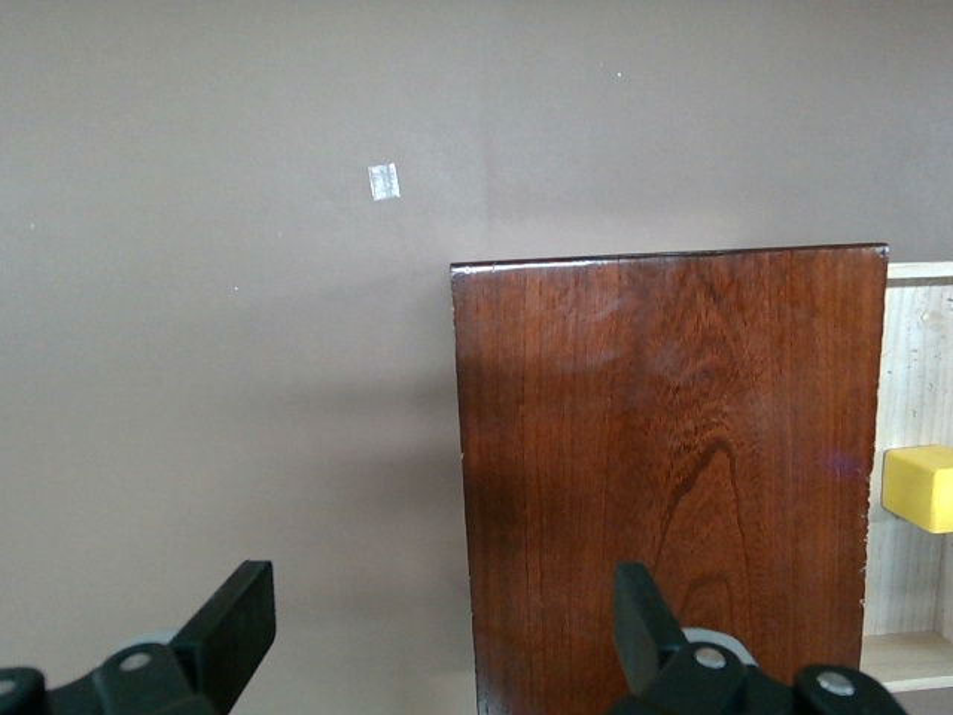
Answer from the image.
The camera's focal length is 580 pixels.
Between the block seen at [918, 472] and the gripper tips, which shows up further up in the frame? The block seen at [918, 472]
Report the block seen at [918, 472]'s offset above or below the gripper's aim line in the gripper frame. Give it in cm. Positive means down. 4.1
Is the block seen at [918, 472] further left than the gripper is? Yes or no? No
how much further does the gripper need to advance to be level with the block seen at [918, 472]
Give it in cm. 25.8
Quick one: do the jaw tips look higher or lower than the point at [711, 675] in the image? Higher
